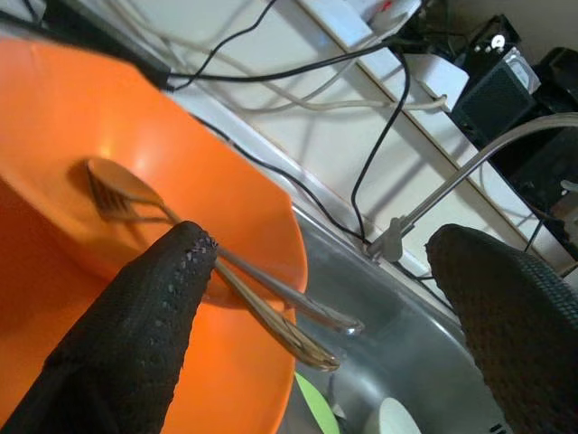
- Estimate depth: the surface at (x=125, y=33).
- 436mm or so.
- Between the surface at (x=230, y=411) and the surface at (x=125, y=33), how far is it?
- roughly 444mm
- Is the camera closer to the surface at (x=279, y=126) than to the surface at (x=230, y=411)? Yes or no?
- no
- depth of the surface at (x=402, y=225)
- 588mm or so.
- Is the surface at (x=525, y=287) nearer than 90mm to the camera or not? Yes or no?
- yes
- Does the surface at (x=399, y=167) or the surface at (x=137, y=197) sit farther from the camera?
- The surface at (x=399, y=167), it's more distant.
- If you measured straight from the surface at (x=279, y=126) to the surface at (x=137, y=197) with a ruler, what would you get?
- About 359mm apart.
